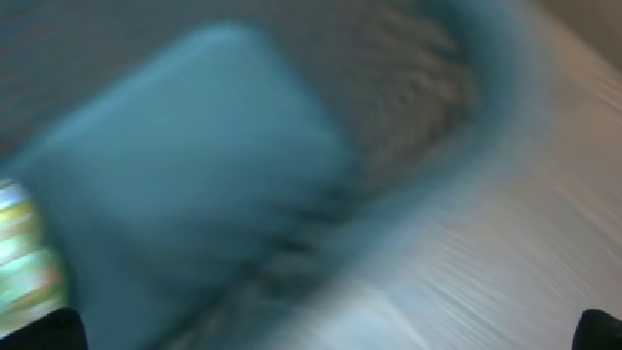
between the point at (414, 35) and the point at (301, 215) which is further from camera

the point at (414, 35)

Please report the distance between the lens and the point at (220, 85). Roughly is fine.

47 centimetres

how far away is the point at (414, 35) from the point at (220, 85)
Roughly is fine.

23 centimetres

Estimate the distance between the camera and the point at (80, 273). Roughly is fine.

42 centimetres

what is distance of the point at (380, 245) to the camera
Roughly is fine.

47 centimetres

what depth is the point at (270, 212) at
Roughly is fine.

44 centimetres

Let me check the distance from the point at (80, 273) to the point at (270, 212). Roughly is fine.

18 centimetres

